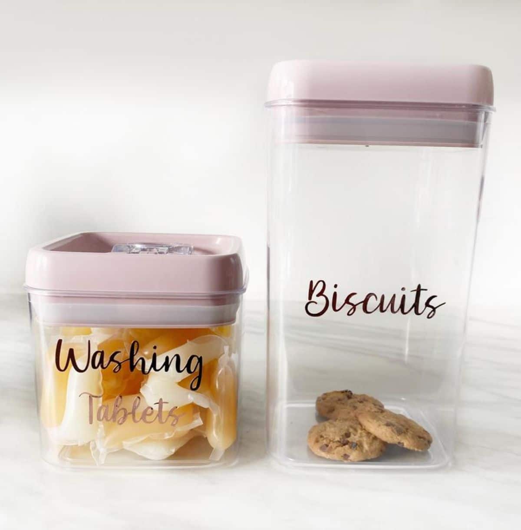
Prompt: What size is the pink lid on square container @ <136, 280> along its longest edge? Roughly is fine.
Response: 0.12 m end to end.

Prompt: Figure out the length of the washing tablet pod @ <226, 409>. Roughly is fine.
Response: 0.06 m.

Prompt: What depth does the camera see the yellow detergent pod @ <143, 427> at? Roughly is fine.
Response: Roughly 0.52 m from the viewpoint.

